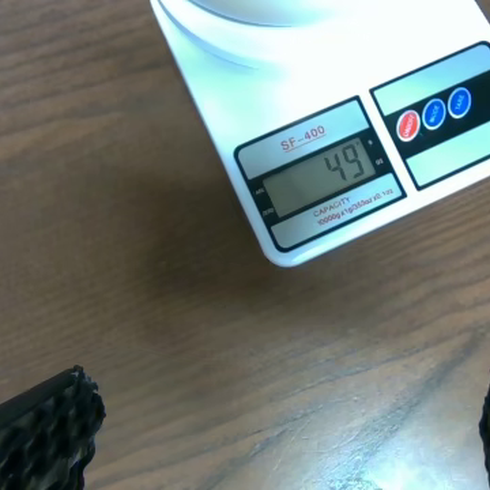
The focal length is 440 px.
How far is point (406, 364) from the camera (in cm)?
21.2
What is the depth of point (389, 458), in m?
0.204
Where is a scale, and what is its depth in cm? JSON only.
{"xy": [362, 102], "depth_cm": 21.6}
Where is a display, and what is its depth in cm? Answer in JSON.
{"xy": [332, 170], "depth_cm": 21.2}
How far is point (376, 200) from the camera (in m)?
0.212
